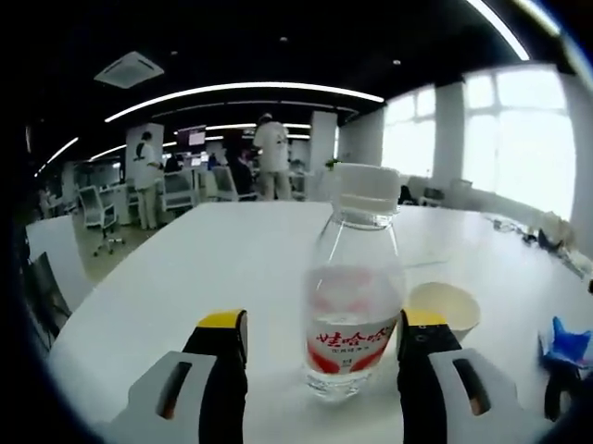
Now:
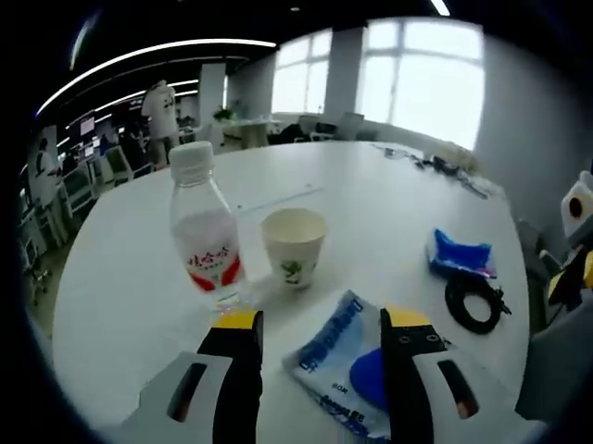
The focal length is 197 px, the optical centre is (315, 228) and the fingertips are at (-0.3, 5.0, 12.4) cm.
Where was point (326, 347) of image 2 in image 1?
out of view
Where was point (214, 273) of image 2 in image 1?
[349, 357]
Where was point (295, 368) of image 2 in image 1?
out of view
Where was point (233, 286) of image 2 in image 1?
[359, 372]
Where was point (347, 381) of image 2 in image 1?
out of view
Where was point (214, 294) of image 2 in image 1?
[331, 376]
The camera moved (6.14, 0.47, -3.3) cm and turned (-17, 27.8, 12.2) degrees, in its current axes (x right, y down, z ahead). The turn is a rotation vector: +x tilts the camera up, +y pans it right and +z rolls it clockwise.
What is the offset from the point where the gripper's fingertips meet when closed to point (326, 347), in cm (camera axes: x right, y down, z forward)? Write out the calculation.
Match in image 1: out of view, so can't triangulate
Depth by eye ≈ 15.8 cm
Right of the camera ≈ 1.0 cm
Down from the camera ≈ 11.0 cm
Offset = (right, down, depth) − fingertips = (1.0, 11.0, 15.8) − (-0.3, 5.0, 12.4) = (1.3, 6.0, 3.4) cm
Between the fingers? no
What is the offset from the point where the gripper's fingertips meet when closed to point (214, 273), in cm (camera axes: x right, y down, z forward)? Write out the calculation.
Match in image 1: (349, 357)
Lens distortion: too large to triangulate
Depth by eye ≈ 13.8 cm
Right of the camera ≈ -8.0 cm
Down from the camera ≈ 3.5 cm
Offset = (right, down, depth) − fingertips = (-8.0, 3.5, 13.8) − (-0.3, 5.0, 12.4) = (-7.7, -1.5, 1.4) cm
Between the fingers? no
